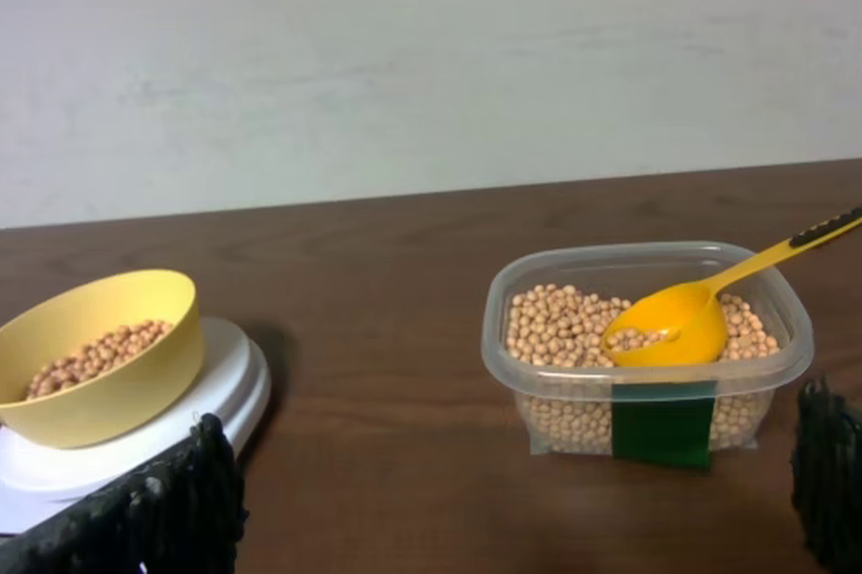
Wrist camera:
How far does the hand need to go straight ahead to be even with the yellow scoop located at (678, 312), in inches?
7.6
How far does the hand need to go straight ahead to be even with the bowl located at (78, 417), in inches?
5.7
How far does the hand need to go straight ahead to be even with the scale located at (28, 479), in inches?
5.6
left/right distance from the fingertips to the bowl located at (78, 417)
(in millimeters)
209 to the left
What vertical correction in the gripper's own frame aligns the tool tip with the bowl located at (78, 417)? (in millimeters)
115 down
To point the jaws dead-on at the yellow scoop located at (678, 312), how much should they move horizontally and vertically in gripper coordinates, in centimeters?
9.6 to the right, 8.0 down
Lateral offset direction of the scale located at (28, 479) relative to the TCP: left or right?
left
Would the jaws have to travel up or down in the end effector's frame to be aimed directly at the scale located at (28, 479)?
down
